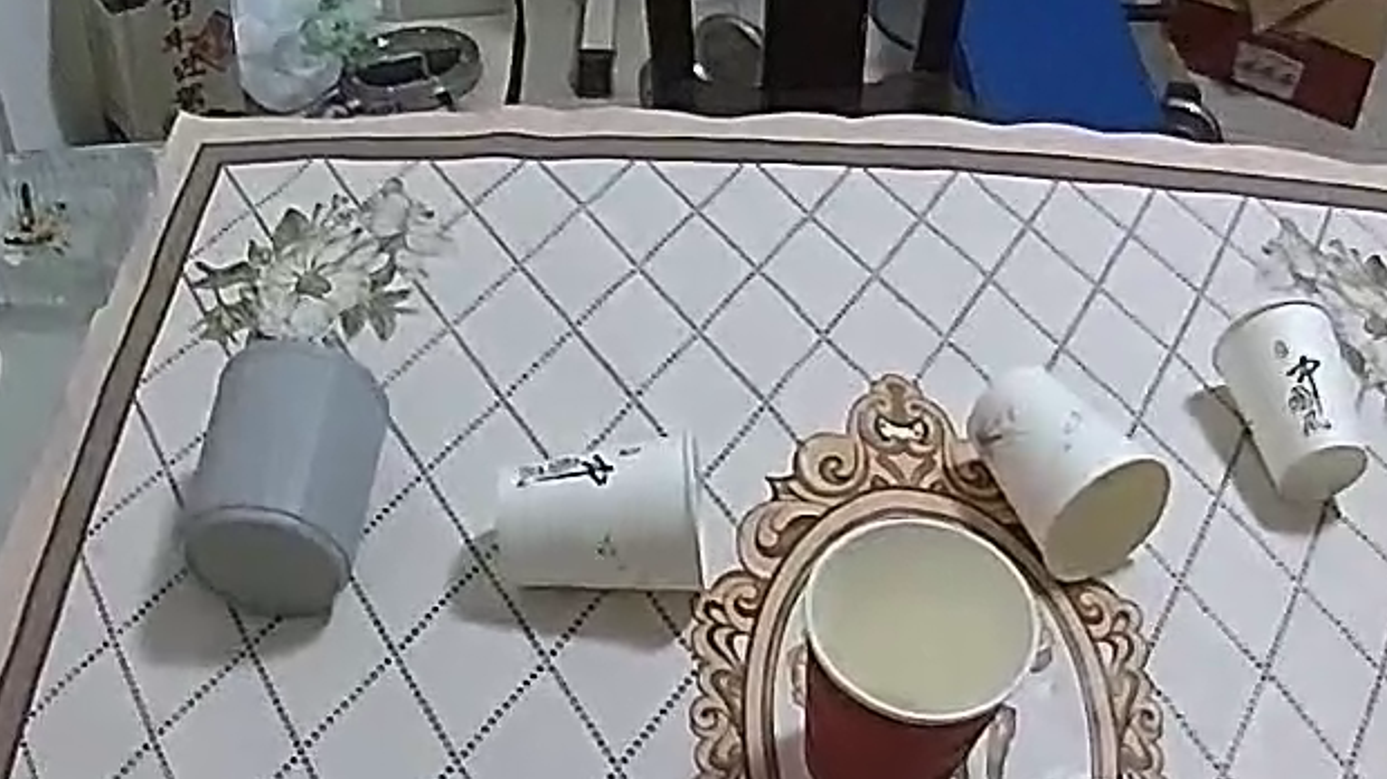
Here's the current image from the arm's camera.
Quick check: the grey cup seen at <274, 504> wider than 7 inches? no
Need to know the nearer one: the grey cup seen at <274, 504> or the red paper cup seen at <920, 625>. the red paper cup
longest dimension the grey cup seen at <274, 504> 5.0 inches
